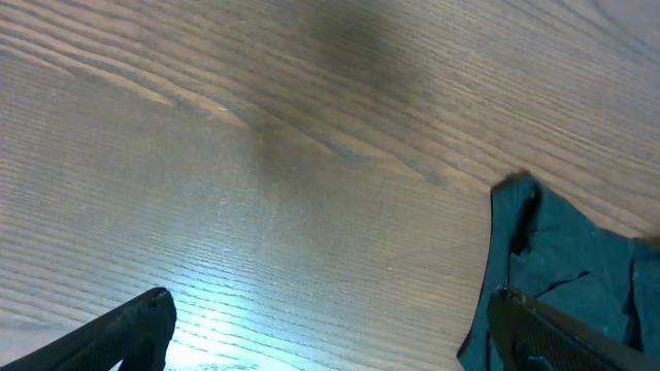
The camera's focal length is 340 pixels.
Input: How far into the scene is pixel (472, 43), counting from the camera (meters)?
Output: 0.317
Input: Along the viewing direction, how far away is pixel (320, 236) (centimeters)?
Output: 28.1
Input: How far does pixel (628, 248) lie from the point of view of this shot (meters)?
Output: 0.337
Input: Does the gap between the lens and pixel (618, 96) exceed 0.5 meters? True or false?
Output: false
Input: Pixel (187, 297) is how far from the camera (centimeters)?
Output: 25.9
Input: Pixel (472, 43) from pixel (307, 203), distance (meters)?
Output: 0.219
